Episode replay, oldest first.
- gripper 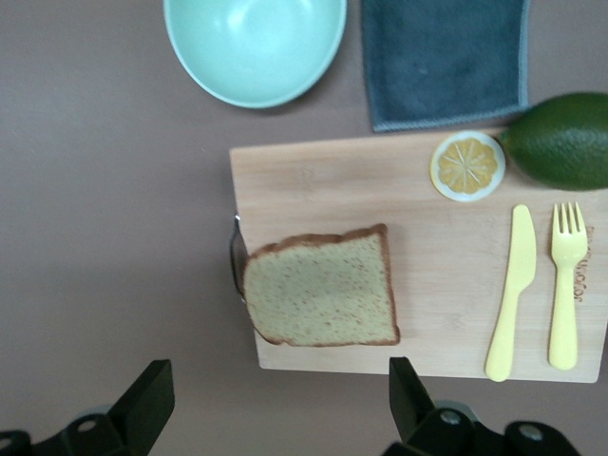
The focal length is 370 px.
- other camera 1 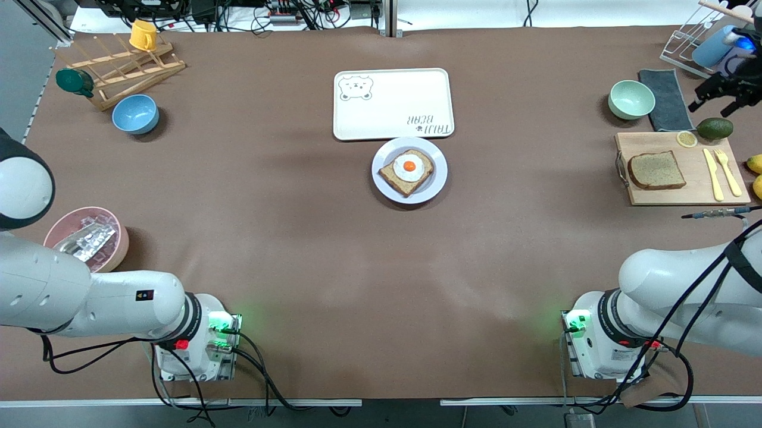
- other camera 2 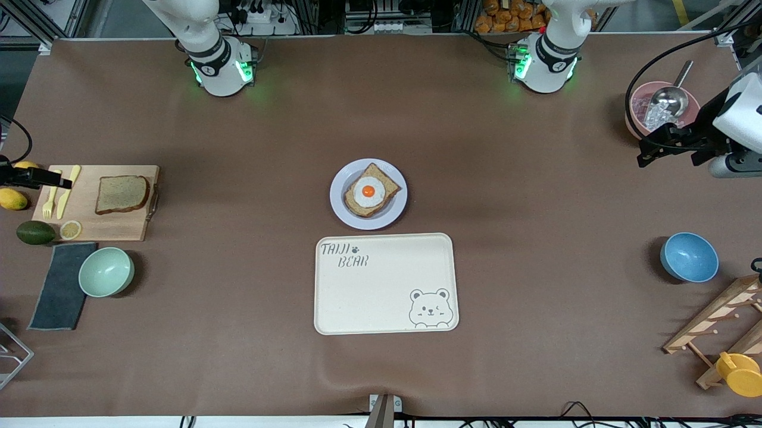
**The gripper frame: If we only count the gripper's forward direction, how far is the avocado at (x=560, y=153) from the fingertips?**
8.5 centimeters

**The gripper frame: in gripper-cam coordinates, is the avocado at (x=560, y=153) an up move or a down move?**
up

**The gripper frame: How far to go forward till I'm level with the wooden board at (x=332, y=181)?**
17.6 centimeters

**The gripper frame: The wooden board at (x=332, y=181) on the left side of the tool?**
no

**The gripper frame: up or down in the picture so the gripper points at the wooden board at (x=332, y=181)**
up

